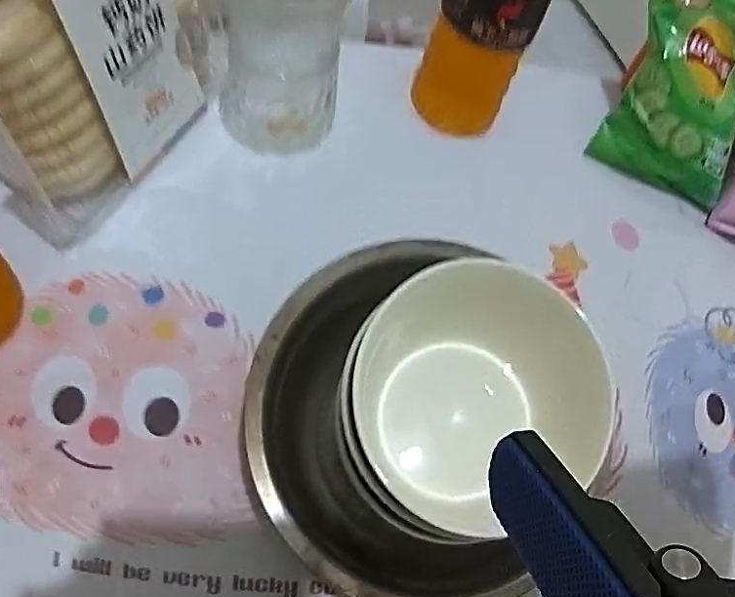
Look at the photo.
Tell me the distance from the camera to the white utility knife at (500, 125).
I don't see a white utility knife.
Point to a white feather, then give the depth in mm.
I can't see the white feather here.
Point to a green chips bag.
(689, 77)
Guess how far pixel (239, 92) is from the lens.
352 millimeters
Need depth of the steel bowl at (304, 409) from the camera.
271 millimeters
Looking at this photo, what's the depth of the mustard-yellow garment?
I can't see the mustard-yellow garment here.
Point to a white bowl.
(474, 399)
